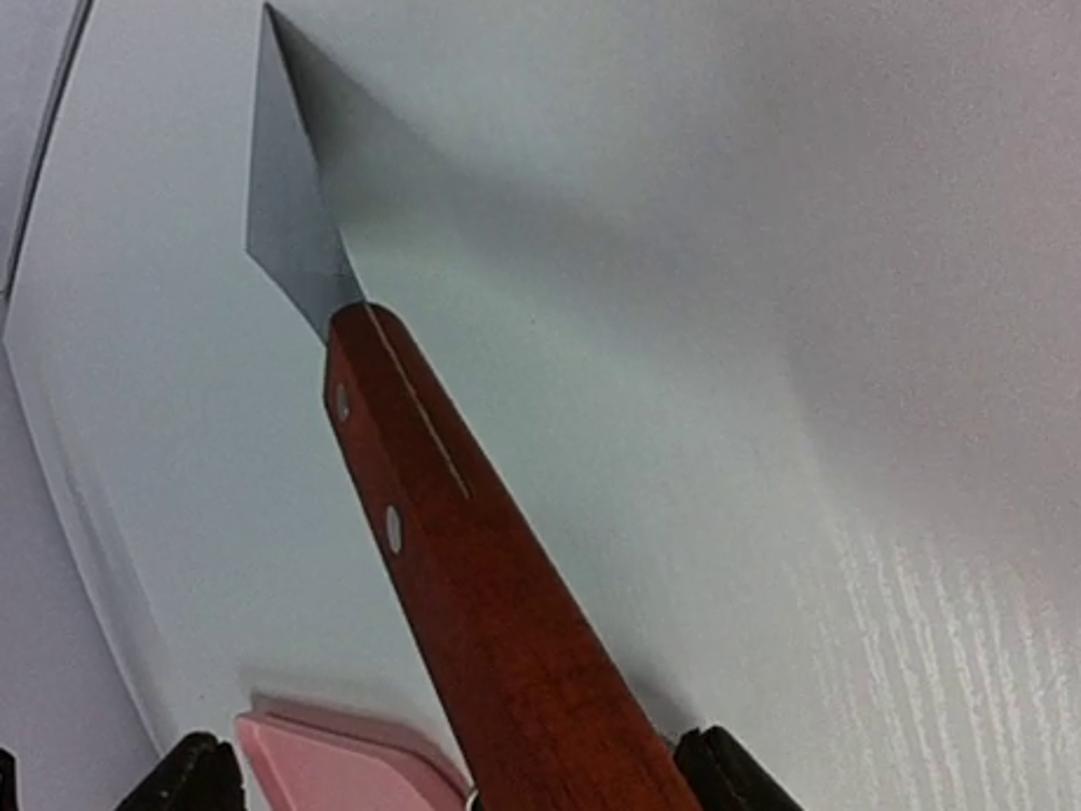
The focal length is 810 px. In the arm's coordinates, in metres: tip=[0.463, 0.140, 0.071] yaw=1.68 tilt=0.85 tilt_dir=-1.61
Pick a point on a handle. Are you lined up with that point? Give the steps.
Handle: pixel (479, 594)
Going straight down, the gripper lands at: (484, 763)
Gap right in the image ≈ -0.006 m
Gap up in the image ≈ 0.022 m
Image right, in the arm's axes = (cos(yaw), sin(yaw)) = (cos(1.68), sin(1.68)) = (-0.109, 0.994)
Image up, in the arm's axes = (-sin(yaw), cos(yaw)) = (-0.994, -0.109)
Move = gap right · image right + gap up · image up = -0.006 · (-0.109, 0.994) + 0.022 · (-0.994, -0.109) = (-0.021, -0.008) m
Target = tip + move = (0.463, 0.140) + (-0.021, -0.008) = (0.442, 0.132) m
Length of the move = √((-0.021)² + (-0.008)²) = 0.022 m
Lined up (within 0.02 m)? 0.022 ≥ 0.02, so no
